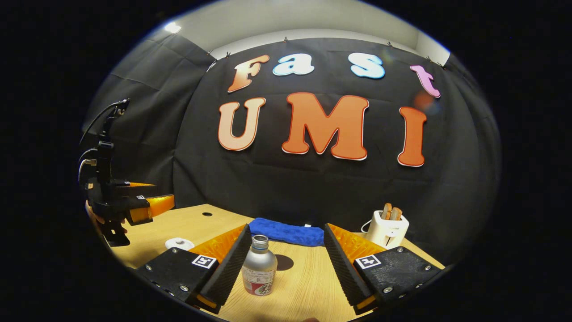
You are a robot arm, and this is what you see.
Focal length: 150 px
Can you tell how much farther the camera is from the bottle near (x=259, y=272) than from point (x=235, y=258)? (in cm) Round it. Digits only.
8
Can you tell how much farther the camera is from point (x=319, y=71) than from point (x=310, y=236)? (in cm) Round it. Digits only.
12
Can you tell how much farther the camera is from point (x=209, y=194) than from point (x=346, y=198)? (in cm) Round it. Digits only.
17
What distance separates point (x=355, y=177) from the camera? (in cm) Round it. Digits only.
50
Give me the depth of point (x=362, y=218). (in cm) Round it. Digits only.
49
